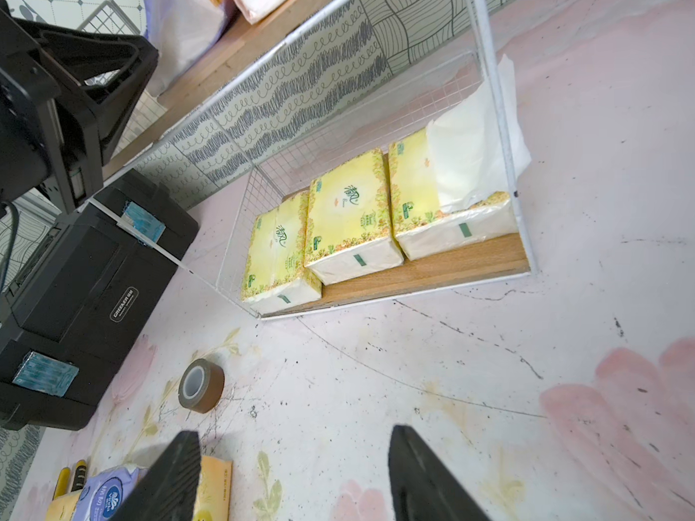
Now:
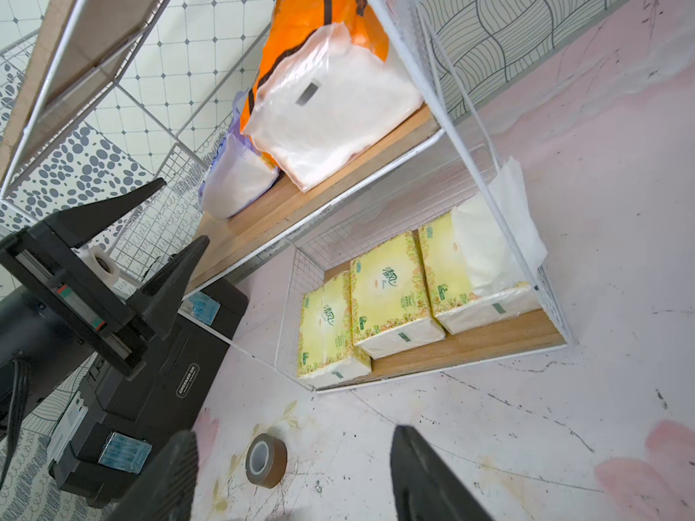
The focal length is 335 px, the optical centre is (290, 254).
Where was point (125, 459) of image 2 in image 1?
[48, 381]
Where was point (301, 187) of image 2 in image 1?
[249, 16]
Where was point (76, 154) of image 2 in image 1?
out of view
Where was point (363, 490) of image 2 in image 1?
[299, 415]
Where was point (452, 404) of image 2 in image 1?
[402, 331]
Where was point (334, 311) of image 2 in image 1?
[288, 232]
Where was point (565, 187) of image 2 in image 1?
[549, 113]
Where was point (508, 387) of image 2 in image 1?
[462, 315]
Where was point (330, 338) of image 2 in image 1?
[280, 259]
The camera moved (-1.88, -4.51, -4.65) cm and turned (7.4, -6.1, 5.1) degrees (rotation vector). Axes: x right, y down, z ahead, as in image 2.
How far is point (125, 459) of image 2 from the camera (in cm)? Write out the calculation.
Same point in image 1: (48, 381)
Lens distortion: small, but non-square pixels can throw off triangulation
Estimated depth ≈ 55.7 cm
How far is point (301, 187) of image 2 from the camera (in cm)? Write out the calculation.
Same point in image 1: (249, 16)
Lens distortion: small, but non-square pixels can throw off triangulation
Estimated depth ≈ 22.7 cm
